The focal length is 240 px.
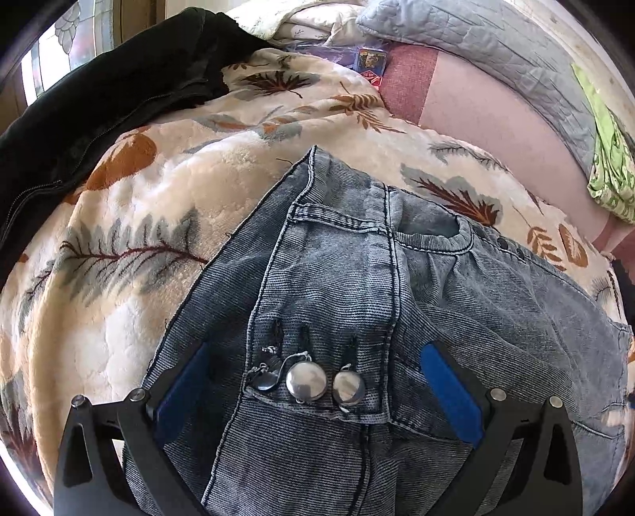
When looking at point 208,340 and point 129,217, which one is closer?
point 208,340

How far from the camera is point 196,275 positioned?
125 millimetres

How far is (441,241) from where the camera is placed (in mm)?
149

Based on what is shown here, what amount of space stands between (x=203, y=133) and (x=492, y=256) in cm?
29.3

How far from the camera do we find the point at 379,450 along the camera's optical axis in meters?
0.082

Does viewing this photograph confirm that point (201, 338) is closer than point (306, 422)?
No

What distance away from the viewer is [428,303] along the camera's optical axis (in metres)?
0.110

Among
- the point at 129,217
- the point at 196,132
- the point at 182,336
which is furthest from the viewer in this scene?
the point at 196,132

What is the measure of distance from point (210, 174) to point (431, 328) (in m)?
0.161

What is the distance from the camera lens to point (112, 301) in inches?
4.17

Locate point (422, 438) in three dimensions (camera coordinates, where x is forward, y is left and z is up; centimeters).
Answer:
(8.7, -5.0, -7.8)

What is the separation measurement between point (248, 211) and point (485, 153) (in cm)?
45.4

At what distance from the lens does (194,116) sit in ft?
0.724

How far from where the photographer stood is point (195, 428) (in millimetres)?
80

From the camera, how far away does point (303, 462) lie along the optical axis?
0.074 m

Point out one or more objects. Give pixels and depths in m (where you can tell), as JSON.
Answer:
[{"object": "jeans", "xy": [357, 286], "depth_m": 0.109}, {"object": "quilted grey pillow", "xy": [496, 44]}, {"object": "fleece blanket", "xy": [131, 254], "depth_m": 0.122}, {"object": "black zip-up jacket", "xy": [99, 99]}]

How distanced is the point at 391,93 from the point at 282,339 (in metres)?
0.496

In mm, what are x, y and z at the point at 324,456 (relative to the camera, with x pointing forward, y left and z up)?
(76, -3, -72)
